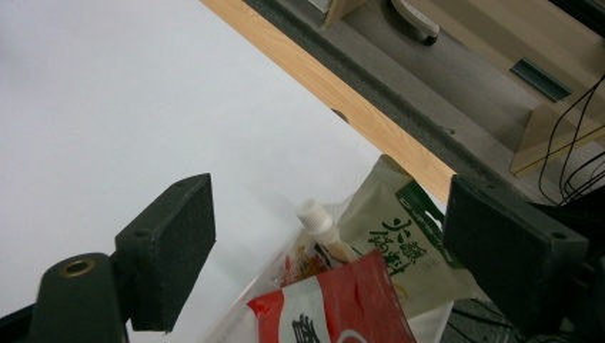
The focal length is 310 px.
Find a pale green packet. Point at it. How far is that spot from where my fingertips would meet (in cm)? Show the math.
Where the fingertips would meet: at (326, 189), depth ≈ 11.2 cm
Pale green packet: at (385, 222), depth ≈ 27.9 cm
Forward = object depth - fingertip depth = 27.9 - 11.2 = 16.7 cm
Right of the fingertips ≈ 6.7 cm
Down from the fingertips ≈ 3.9 cm
Total distance = sqrt(forward^2 + right^2 + down^2) = sqrt(16.7^2 + 6.7^2 + 3.9^2) = 18.4 cm
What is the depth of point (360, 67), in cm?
148.6
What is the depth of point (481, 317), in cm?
107.7
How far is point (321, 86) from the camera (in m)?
0.505
